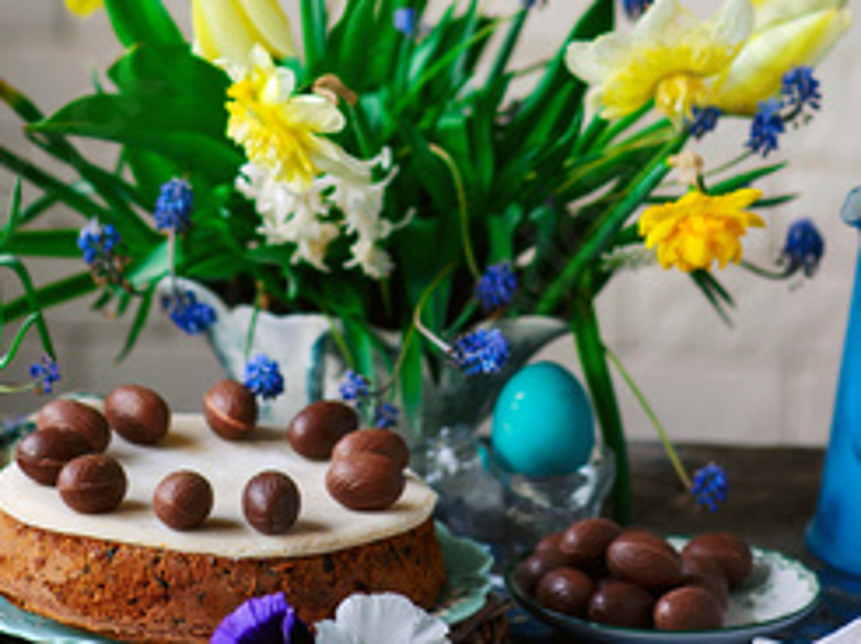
Farther one, the bouquet of flowers at (400, 99) or the white icing on cake at (229, 498)?
Answer:
The bouquet of flowers.
Where along the depth axis is the teal painted egg at (544, 421), counting from the camera?
Answer:
1.49 meters.
quick q: the plate of chocolate eggs at (659, 589) under 3 meters from the cam? Return a boolean.
Answer:
True
What's the camera depth reading for the simnel cake at (204, 516)?
Answer:
1.29 meters.
What distance is point (218, 218) from the camera at?
Answer:
1.53 meters.
Under 0.63 meters from the camera, point (390, 85)? Return a boolean.
Answer:
False
Camera-to-point (775, 603) range?
Answer:
1.42 meters.
